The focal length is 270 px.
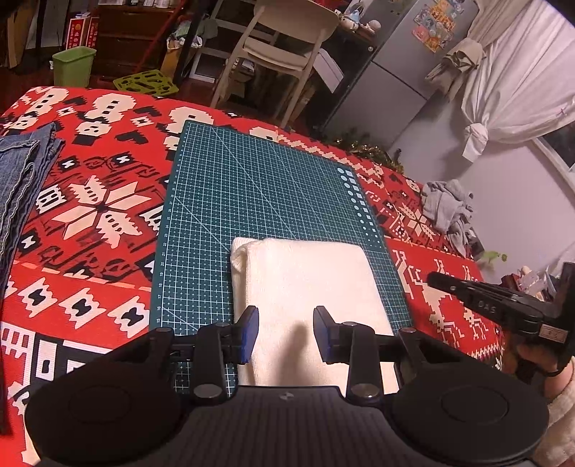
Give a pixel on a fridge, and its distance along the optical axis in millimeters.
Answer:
[406, 72], 1203 millimeters

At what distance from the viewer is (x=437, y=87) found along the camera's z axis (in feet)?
4.018

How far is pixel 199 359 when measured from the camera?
0.074 m

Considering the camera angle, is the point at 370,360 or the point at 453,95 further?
the point at 453,95

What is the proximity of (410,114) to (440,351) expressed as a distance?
184.1cm

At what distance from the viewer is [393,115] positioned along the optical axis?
146.9cm

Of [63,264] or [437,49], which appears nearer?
[63,264]

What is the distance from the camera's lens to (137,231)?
0.218 metres

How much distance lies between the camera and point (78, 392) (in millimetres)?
46

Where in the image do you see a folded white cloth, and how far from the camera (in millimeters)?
[306,284], 210 millimeters

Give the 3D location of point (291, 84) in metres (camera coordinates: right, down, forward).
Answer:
(0.022, -0.879, 1.220)

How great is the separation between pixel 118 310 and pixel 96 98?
34.1 centimetres

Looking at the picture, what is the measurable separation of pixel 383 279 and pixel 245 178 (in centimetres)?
21.7

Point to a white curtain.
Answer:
[521, 83]

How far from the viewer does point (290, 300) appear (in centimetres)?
19.5

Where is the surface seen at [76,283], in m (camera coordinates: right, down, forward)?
(-0.170, 0.026, 0.165)

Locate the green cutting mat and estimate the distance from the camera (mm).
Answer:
(252, 187), 318 mm

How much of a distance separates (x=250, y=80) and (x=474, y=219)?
149.9 cm

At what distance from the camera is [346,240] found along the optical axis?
1.111 ft

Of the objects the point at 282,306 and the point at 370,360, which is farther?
the point at 282,306

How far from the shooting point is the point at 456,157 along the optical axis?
1.271 metres
